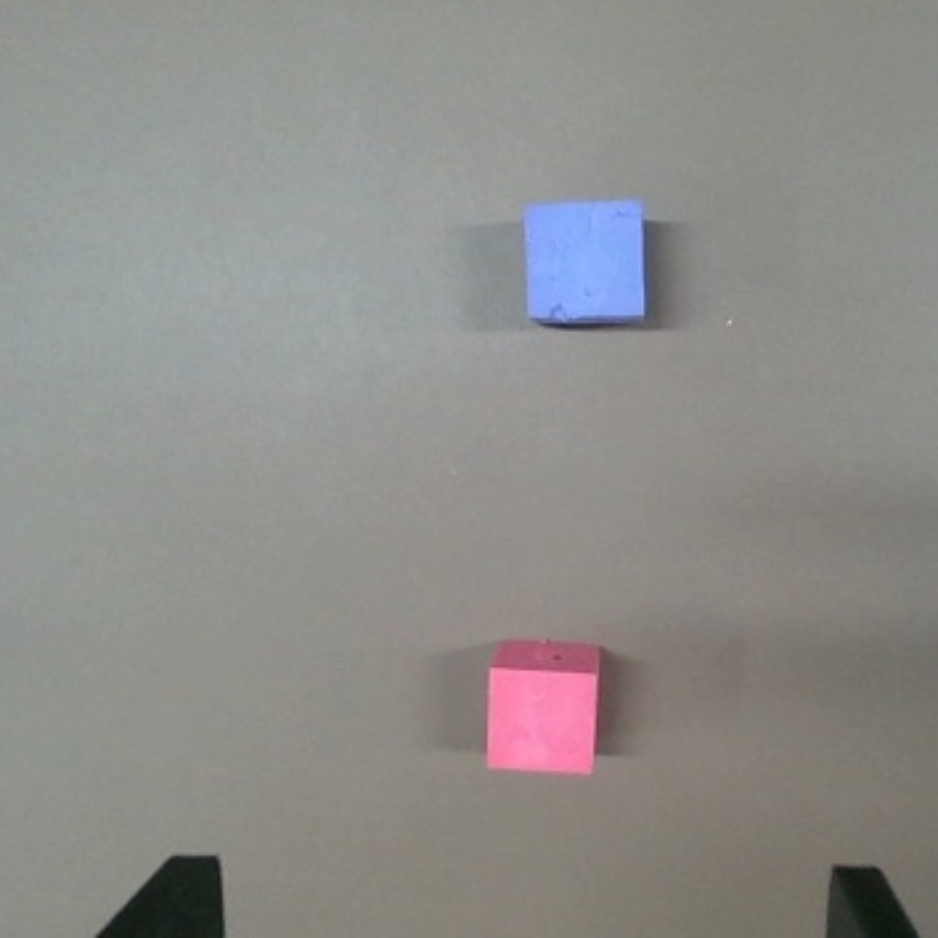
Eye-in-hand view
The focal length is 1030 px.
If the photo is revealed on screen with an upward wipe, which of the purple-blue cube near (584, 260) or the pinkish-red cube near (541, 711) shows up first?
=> the pinkish-red cube
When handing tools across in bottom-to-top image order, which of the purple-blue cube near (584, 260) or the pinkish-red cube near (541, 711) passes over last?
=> the purple-blue cube
